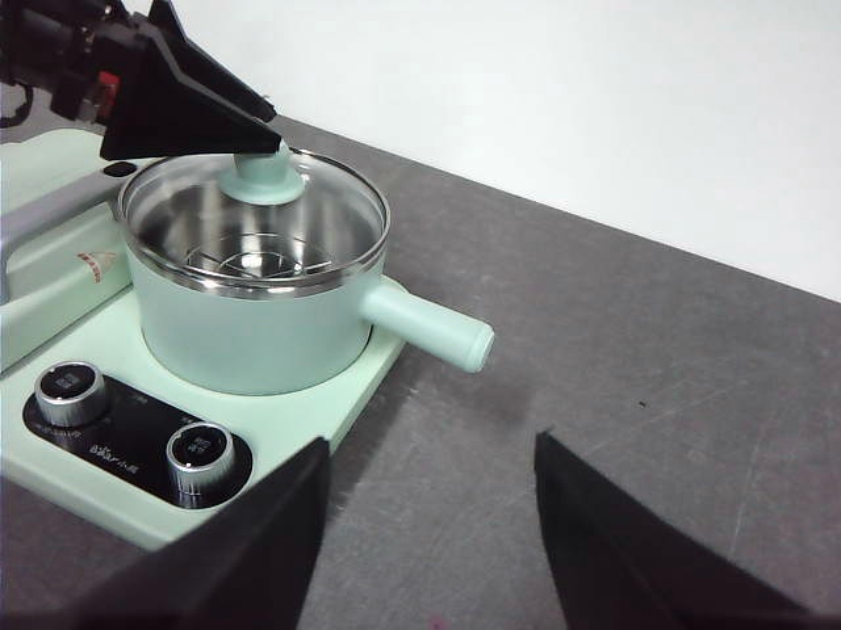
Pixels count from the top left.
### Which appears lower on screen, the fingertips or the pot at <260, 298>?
the fingertips

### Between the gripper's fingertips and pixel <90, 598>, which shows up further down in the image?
pixel <90, 598>

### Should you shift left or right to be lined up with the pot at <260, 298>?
left

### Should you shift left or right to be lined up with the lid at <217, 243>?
left

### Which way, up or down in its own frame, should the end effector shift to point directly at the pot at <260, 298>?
down

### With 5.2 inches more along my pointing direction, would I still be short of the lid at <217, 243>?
yes

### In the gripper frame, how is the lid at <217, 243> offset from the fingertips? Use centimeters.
left: 14.3 centimeters, down: 2.8 centimeters, forward: 28.4 centimeters

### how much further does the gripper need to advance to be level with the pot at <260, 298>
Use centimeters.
19.6 centimeters

